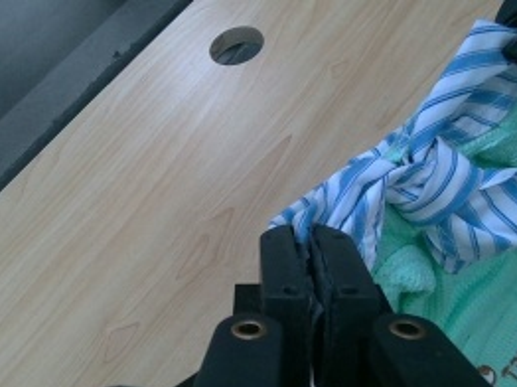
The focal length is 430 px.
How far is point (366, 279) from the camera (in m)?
0.079
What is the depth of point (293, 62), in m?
0.349
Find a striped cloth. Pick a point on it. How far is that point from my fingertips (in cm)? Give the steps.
Where the fingertips would meet: at (293, 265), depth ~ 11.4 cm
Striped cloth: at (482, 212), depth ~ 11.5 cm
Forward = object depth - fingertip depth = 11.5 - 11.4 = 0.1 cm
Right of the fingertips ~ 5.1 cm
Down from the fingertips ~ -1.4 cm
Distance = sqrt(forward**2 + right**2 + down**2) = sqrt(0.1**2 + 5.1**2 + (-1.4)**2) = 5.3 cm
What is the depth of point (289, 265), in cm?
8.8
